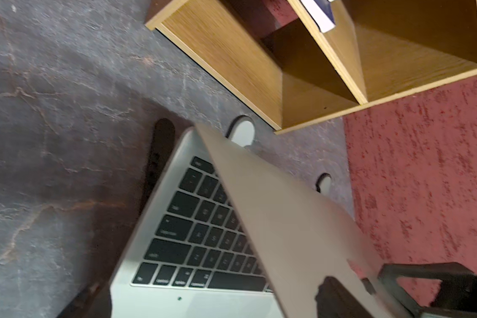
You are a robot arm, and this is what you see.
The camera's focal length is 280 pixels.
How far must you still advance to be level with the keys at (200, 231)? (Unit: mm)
114
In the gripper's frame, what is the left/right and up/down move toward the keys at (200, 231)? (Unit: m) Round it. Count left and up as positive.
(0.01, -0.09)
